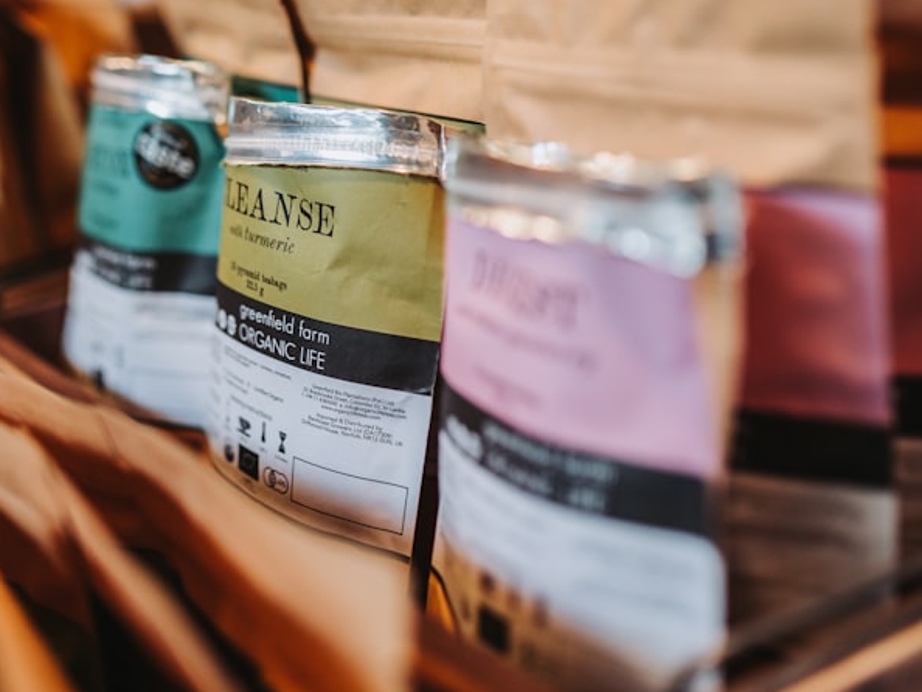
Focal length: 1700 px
Operator: What is the direct line distance between the surface at (879, 534) and the crimped foil seal at (601, 200) (centimeters)? Return JSON.
Robot: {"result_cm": 11.7}
Operator: Find the distance between the pink label at (578, 348) and the camera. (Unit: centimeters) Return JSON.
Robot: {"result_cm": 43.7}
Operator: So how far away from us is the black label band at (575, 472) in this picture (centimeters)? Return JSON.
Robot: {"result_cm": 43.9}
Operator: Could you estimate how far the product label at (575, 466) is from the camera (centimeters)? Return JSON.
Robot: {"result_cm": 43.9}
Operator: What is the true 3D distance from the brown paper bag at (803, 186) to the pink label at (578, 348) (centimeters)? Return JSON.
Robot: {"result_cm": 7.1}
